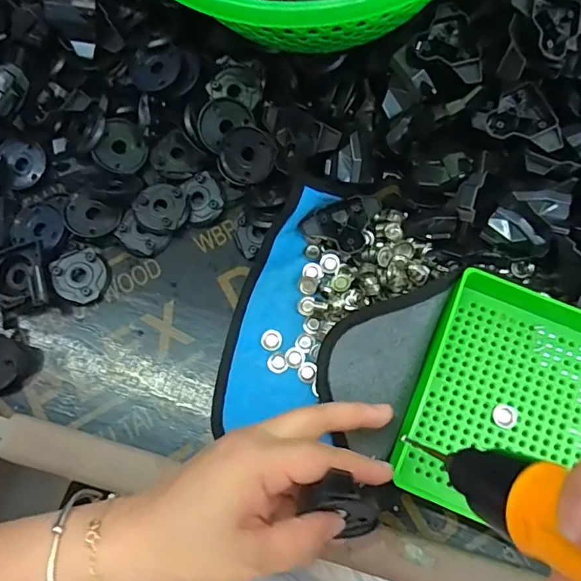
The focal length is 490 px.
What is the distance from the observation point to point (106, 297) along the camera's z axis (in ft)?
1.21

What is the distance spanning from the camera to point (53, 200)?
37.9 cm

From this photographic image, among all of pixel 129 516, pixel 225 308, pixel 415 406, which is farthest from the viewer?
pixel 225 308

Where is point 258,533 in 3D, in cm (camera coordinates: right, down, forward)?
(-1.5, 11.6, 23.5)

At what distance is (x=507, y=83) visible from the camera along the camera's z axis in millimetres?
334

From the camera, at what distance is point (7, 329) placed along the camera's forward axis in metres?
0.37

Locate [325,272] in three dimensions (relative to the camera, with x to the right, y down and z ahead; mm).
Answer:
(26, -13, 369)

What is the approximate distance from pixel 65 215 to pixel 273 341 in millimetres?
184

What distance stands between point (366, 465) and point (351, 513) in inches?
1.13

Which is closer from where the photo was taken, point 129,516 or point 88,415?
point 129,516

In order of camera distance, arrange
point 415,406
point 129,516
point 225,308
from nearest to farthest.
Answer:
point 129,516 < point 415,406 < point 225,308

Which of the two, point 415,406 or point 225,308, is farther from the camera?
point 225,308

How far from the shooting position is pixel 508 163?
13.64 inches

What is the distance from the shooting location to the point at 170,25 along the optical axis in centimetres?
37.6

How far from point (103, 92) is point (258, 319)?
221mm

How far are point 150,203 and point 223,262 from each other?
73 mm

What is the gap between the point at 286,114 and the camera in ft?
1.16

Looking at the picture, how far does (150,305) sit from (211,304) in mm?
46

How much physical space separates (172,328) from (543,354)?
0.26 metres

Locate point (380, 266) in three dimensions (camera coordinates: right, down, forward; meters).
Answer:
(0.065, -0.018, 0.354)

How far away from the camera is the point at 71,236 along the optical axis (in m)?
0.37

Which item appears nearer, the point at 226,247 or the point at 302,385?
the point at 302,385

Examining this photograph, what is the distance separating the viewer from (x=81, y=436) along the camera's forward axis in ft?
1.10
